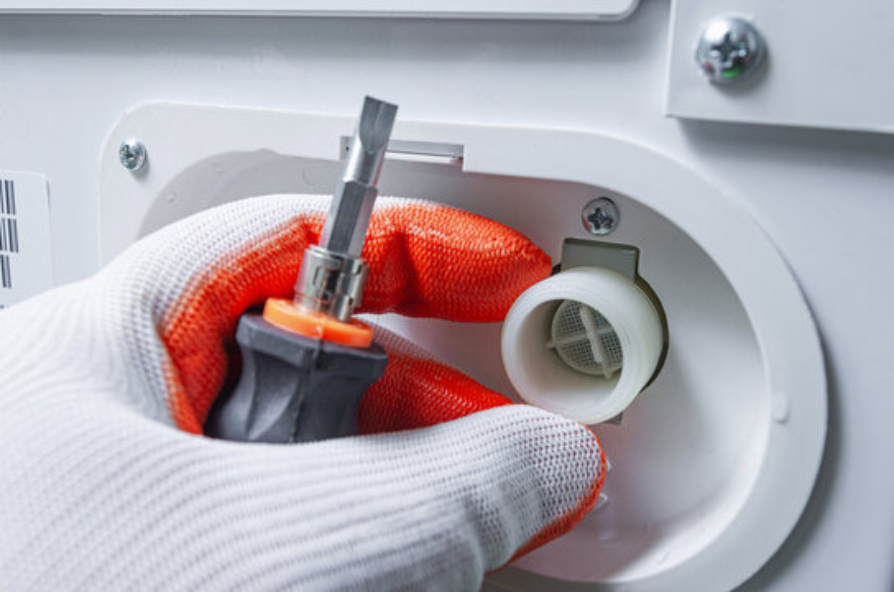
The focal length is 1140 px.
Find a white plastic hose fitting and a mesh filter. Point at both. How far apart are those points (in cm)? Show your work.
White plastic hose fitting: pixel (582, 344), depth: about 24.9 cm
Mesh filter: pixel (585, 339), depth: about 24.6 cm
Gap across the image: about 0.1 cm
Depth gap = 24.9 - 24.6 = 0.3 cm
Distance = sqrt(gap across the image^2 + depth gap^2) = sqrt(0.1^2 + 0.3^2) = 0.3 cm
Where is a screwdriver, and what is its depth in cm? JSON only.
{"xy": [317, 321], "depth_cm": 19.3}
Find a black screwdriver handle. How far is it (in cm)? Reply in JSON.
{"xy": [293, 387], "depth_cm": 19.5}
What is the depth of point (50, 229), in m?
0.286
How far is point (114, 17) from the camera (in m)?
0.258
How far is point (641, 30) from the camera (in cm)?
20.8
